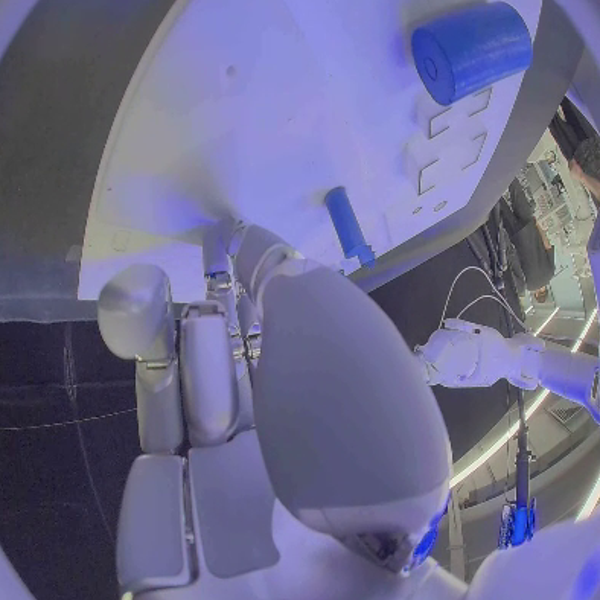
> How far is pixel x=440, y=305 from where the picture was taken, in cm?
65.5
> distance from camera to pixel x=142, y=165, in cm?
7.6
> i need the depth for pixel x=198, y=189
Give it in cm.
10.7
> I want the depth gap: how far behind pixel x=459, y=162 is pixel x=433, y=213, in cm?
12.8
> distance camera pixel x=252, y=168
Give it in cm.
11.1
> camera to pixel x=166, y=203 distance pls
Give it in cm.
10.4
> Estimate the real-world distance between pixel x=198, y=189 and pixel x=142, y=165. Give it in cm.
3.6
